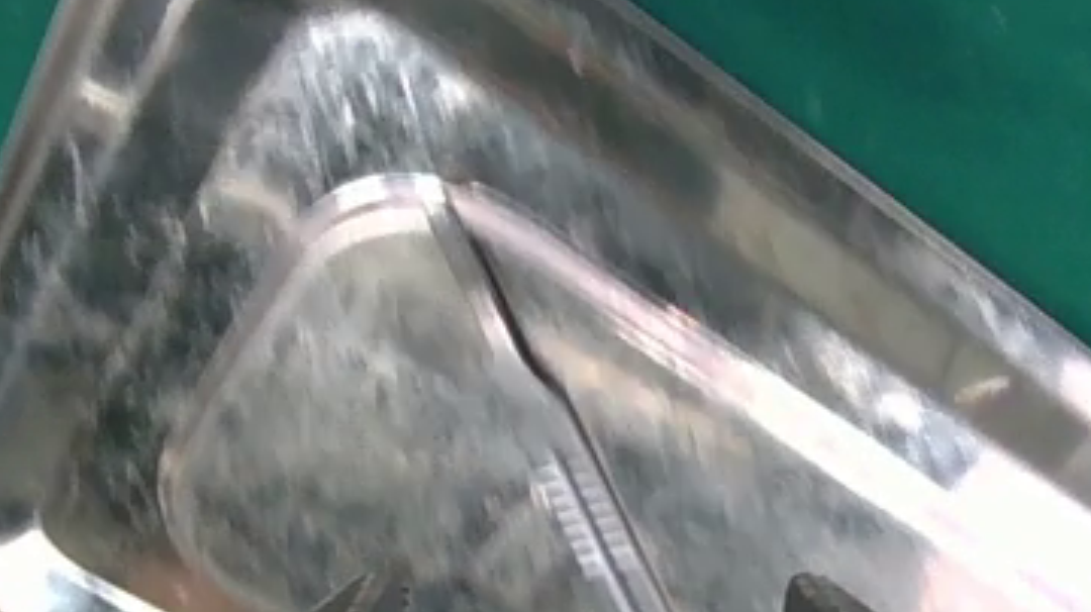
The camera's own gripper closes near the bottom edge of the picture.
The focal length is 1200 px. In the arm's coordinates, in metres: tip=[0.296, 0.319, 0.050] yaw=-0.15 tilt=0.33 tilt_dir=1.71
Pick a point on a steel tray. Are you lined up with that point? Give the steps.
Steel tray: at (204, 398)
Where the gripper would land: (617, 444)
Error right in the picture ≈ -0.063 m
Error up in the picture ≈ 0.005 m
Picture right, in the arm's axes = (cos(yaw), sin(yaw)) = (cos(-0.15), sin(-0.15)) = (0.989, -0.149)
Picture up, in the arm's axes = (-sin(yaw), cos(yaw)) = (0.149, 0.989)
Move = error right × picture right + error up × picture up = -0.063 × (0.989, -0.149) + 0.005 × (0.149, 0.989) = (-0.062, 0.014) m
Target = tip + move = (0.296, 0.319) + (-0.062, 0.014) = (0.234, 0.333) m
Distance to move = √((-0.062)² + 0.014²) = 0.064 m
Lined up (within 0.02 m)? 0.064 ≥ 0.02, so no
